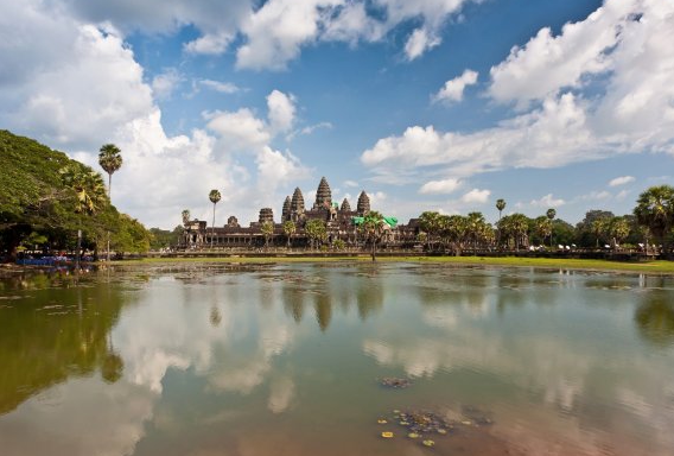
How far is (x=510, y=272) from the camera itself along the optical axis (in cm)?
4506

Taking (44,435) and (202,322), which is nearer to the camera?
(44,435)

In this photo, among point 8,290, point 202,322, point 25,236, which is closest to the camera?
point 202,322

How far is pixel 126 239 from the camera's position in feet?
206

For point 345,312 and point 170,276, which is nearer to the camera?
point 345,312

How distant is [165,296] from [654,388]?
883 inches

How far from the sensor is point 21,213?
3555cm

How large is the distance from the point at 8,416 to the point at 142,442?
3.16 m

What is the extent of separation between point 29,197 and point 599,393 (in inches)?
1558

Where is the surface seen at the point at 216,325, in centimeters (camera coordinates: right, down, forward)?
(-458, 372, 1643)

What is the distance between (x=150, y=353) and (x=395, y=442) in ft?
27.7

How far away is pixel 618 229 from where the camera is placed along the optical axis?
259 feet

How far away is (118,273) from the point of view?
4039cm

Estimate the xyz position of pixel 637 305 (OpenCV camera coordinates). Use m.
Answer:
(14.75, 3.81, 21.32)

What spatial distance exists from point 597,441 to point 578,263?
5611 cm

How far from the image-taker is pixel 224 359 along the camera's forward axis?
12063mm

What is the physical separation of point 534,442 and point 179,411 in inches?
256

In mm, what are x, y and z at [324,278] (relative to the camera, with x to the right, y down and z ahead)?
(-1087, 4431, 37928)

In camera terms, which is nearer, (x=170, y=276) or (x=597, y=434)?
(x=597, y=434)

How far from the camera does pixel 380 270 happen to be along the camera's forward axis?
5027cm

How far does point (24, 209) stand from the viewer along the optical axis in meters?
34.8

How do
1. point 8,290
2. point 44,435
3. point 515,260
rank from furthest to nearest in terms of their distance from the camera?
point 515,260
point 8,290
point 44,435

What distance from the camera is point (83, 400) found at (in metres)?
9.08
